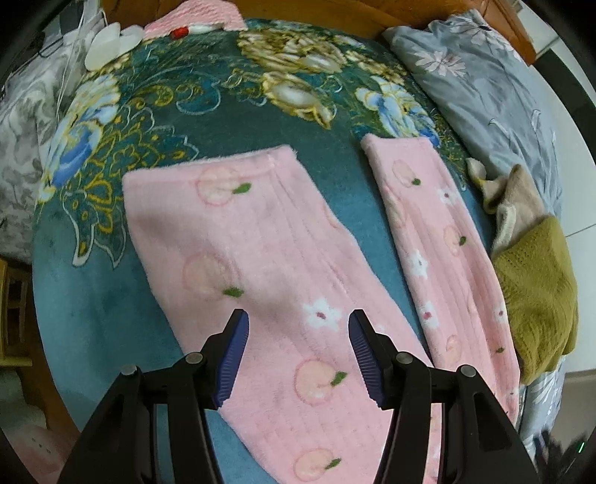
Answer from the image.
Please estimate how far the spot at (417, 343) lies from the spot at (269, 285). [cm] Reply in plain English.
Around 17.6 centimetres, point to point.

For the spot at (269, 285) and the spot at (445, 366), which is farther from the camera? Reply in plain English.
Looks like the spot at (445, 366).

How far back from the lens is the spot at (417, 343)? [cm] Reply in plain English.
Looks like 21.6 centimetres.

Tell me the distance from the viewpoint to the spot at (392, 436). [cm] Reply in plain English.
I'd estimate 4.3 centimetres.

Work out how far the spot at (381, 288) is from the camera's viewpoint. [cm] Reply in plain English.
The spot at (381, 288) sits about 21.7 centimetres away.

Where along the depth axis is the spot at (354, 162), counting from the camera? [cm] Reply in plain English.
About 26.2 centimetres from the camera.

